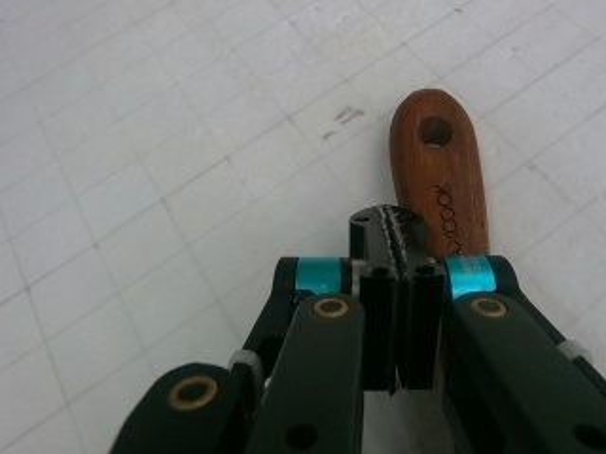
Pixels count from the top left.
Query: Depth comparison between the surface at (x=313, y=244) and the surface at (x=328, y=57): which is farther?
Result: The surface at (x=328, y=57).
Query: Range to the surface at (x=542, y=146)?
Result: 11.1cm.
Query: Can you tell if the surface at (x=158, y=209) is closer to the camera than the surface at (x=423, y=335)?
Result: No.
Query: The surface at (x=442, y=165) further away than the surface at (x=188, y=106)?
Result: No.
